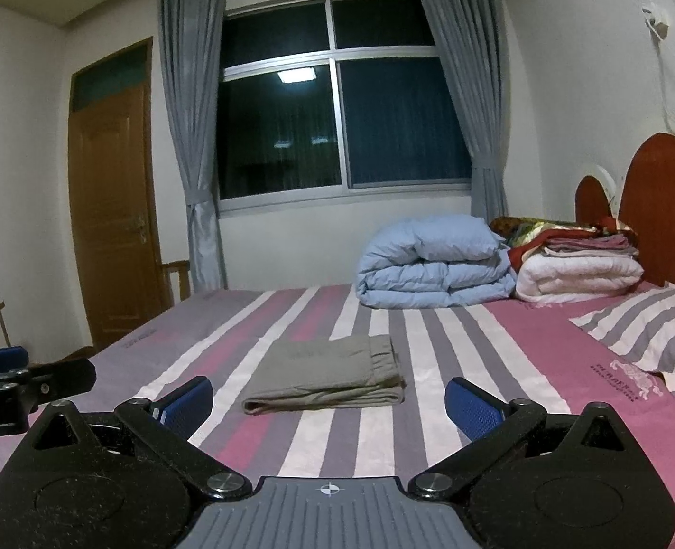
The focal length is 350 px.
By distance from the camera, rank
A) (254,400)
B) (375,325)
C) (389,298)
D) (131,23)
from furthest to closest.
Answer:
(131,23) → (389,298) → (375,325) → (254,400)

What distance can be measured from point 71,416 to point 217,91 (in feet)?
7.45

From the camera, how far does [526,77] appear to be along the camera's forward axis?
1.76 m

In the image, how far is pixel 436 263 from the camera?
113.0 centimetres

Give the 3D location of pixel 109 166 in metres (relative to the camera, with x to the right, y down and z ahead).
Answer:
(-1.600, -0.785, 2.048)

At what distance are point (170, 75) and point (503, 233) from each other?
2103mm

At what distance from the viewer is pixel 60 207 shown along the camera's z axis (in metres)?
2.11

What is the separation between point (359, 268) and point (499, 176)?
3.931ft

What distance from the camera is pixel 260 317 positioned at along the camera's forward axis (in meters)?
1.20

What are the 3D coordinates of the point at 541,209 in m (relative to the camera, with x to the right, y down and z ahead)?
(1.253, -0.415, 1.896)

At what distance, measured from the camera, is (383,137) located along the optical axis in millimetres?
1998

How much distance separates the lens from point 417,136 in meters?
1.98

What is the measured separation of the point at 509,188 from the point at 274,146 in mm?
1436

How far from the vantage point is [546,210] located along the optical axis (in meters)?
1.84

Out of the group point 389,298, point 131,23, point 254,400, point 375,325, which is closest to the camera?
point 254,400

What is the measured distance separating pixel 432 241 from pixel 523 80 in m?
1.57

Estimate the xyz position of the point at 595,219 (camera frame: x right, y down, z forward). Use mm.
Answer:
(1132, -258, 1247)

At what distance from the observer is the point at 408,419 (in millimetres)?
531

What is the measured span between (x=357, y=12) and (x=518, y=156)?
4.532ft

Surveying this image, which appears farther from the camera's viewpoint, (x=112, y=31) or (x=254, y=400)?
(x=112, y=31)

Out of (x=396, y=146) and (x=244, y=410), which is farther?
(x=396, y=146)

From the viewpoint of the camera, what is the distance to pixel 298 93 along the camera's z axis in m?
1.99

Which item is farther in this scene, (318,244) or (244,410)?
(318,244)
